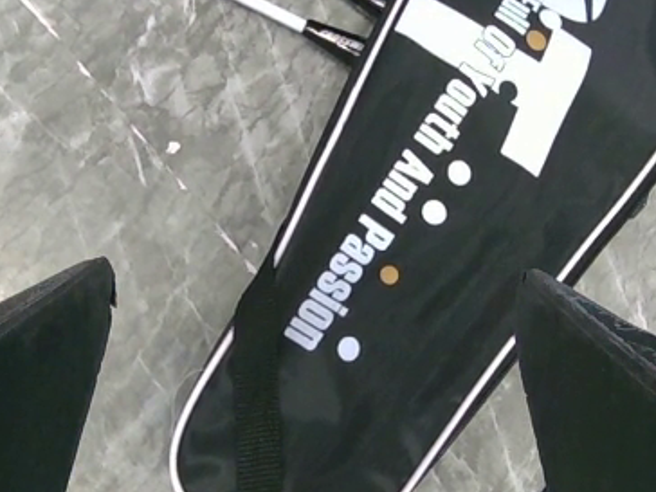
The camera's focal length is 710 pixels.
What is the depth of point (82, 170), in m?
0.328
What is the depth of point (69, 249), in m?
0.319
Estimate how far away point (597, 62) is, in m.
0.380
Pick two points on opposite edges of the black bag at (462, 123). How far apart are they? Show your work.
Real span ≈ 15.8 cm
Edges: (359, 67), (628, 214)
Span in the image = √((628 − 359)² + (214 − 67)²) = 307 px
